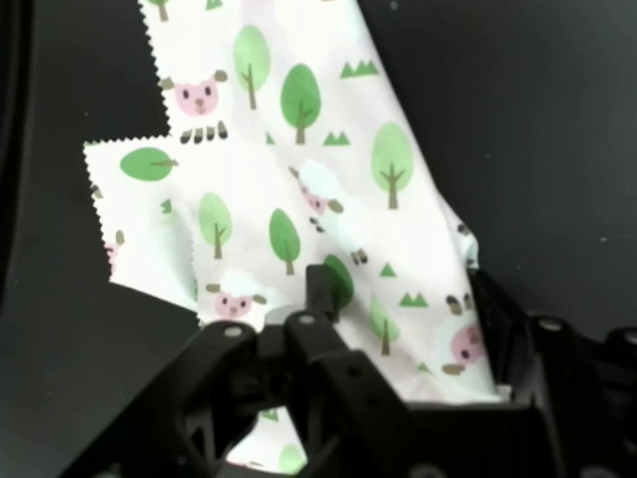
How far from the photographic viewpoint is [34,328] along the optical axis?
8.28 inches

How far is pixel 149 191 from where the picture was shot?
7.00 inches

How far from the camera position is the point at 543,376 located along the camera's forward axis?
0.096 meters

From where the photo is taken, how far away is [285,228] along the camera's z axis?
0.172 meters

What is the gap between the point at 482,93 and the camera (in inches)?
6.16

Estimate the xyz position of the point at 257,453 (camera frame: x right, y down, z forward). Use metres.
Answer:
(-0.024, 0.084, 0.190)

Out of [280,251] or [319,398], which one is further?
[280,251]

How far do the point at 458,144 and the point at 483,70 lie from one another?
0.94 inches

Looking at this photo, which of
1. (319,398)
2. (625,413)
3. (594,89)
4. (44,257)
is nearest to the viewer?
(319,398)

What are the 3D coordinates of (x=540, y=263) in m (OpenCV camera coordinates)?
(0.077, 0.008, 0.171)

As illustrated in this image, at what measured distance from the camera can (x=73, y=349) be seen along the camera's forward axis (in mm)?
211

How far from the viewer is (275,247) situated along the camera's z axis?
6.87 inches

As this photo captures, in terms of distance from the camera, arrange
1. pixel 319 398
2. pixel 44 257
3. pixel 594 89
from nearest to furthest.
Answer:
pixel 319 398 < pixel 594 89 < pixel 44 257

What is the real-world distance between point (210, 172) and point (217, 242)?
0.026 metres

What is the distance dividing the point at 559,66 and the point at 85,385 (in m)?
0.225

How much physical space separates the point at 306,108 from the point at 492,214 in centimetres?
7.3

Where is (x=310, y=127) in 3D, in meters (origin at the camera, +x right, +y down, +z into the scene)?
(-0.003, -0.037, 0.163)

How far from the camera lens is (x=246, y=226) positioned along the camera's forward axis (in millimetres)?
175

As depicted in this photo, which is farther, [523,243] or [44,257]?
[44,257]

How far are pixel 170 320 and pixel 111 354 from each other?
35 millimetres

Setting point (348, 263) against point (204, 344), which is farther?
point (348, 263)

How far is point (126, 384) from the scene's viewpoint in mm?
213

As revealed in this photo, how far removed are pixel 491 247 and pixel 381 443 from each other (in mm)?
113
